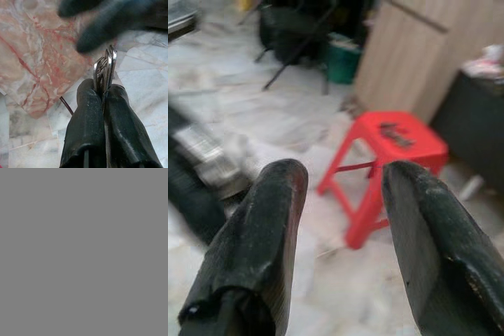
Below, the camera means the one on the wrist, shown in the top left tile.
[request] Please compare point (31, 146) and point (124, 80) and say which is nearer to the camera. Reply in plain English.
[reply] Between point (31, 146) and point (124, 80), the one that comes first in depth is point (31, 146).
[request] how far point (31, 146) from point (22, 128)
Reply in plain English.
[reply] In the real scene, point (31, 146) and point (22, 128) are separated by 177 mm, point to point.
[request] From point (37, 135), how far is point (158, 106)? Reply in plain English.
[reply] The real-world distance between point (37, 135) and point (158, 106) is approximately 858 mm.
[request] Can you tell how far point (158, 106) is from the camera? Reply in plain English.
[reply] The camera is separated from point (158, 106) by 898 mm.
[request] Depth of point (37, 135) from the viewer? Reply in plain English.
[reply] Point (37, 135) is at a depth of 1003 mm.
